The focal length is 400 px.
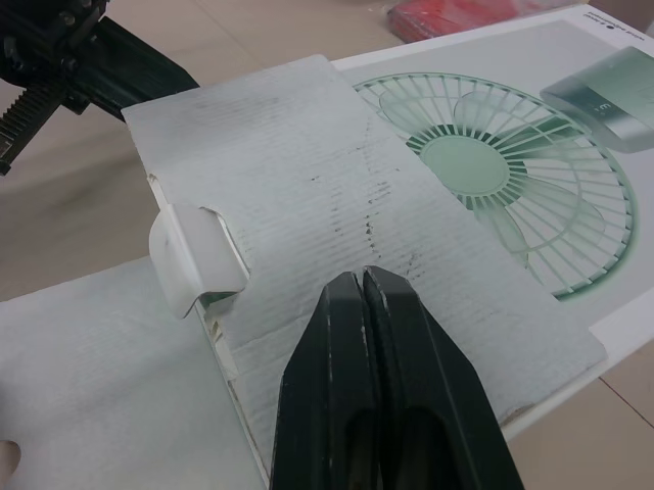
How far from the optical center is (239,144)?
0.432 ft

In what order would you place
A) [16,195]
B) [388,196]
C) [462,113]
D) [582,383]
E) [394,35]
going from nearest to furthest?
[582,383]
[388,196]
[462,113]
[16,195]
[394,35]

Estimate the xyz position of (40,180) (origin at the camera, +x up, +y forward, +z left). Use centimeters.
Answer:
(3.9, 22.7, 16.7)

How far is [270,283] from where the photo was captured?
101 mm

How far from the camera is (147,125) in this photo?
136mm

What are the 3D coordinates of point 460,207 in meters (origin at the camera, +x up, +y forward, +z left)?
(0.012, 0.118, -0.039)

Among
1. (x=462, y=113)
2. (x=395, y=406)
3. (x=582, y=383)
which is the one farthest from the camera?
(x=462, y=113)

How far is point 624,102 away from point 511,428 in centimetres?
14.2

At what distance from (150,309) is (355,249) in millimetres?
120

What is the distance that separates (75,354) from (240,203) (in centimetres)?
11.4

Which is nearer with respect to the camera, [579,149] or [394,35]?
[579,149]

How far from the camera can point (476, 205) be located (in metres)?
0.119

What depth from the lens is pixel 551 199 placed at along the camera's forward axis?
121 mm

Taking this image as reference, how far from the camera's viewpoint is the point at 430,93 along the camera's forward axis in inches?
6.05

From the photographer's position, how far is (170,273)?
0.335ft

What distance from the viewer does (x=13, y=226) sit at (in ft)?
0.679

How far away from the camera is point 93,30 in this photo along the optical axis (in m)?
0.152

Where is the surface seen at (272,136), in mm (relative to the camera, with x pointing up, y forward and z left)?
(38, 135, 19)

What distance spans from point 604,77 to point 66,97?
22.9cm

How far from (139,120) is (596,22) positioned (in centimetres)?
22.0

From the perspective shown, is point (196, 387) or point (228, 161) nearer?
point (228, 161)

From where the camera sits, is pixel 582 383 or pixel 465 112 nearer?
pixel 582 383

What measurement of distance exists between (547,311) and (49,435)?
0.580 ft
